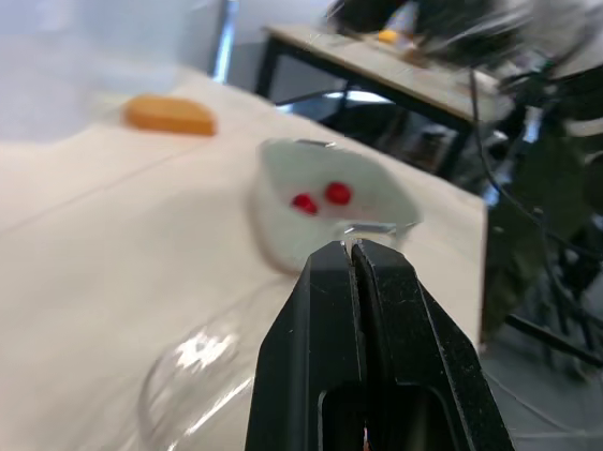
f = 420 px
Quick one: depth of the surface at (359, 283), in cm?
7.4cm
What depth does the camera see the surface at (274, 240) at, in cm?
37.8cm
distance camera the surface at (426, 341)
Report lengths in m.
0.062m
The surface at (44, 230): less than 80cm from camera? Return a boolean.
True
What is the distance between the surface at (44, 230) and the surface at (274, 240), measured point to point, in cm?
19.0cm
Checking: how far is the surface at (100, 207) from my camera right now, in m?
0.397m
